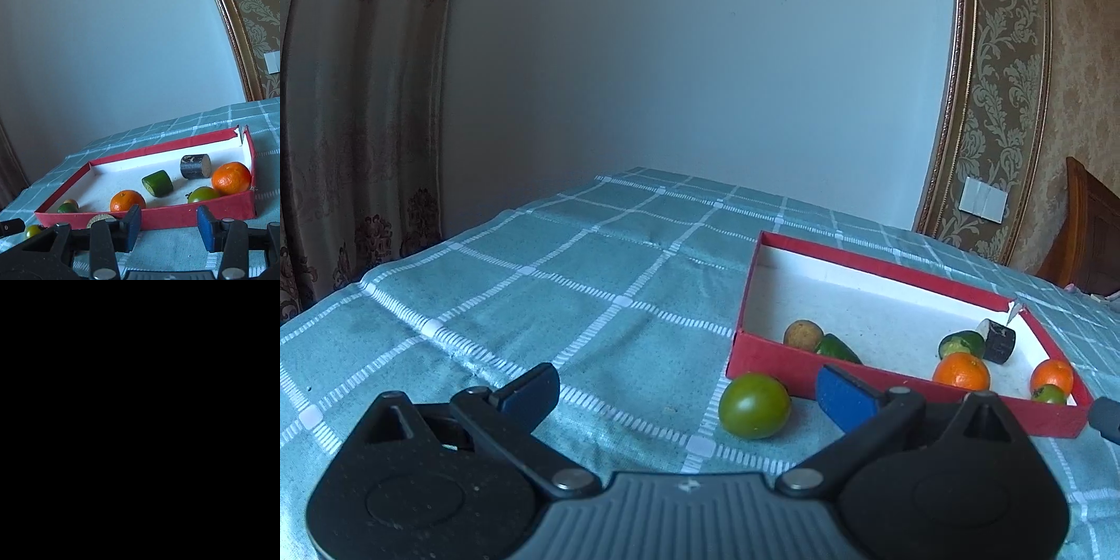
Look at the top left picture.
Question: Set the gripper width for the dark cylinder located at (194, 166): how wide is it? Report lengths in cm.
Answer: 4.4 cm.

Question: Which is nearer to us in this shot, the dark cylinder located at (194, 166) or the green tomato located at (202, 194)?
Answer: The green tomato.

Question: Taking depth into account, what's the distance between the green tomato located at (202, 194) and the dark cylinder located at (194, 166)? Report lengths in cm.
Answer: 7.8 cm.

